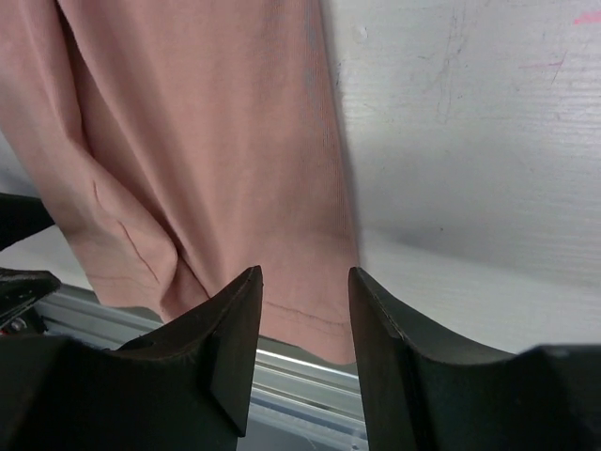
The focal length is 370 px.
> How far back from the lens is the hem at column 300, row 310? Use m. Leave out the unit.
0.196
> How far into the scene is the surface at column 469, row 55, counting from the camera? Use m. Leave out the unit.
0.114
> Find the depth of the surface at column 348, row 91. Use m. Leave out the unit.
0.134
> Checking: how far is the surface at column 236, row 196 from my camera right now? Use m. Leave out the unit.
0.176
